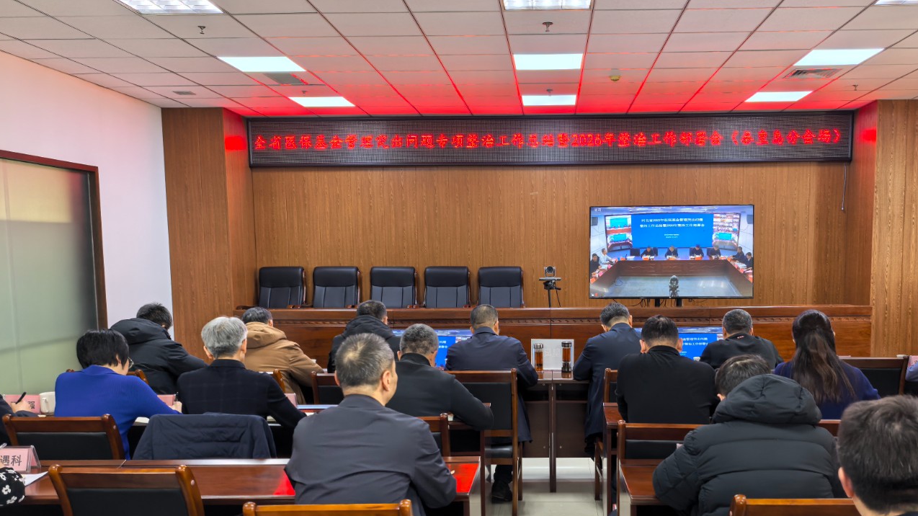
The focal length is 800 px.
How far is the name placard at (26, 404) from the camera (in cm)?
426.3
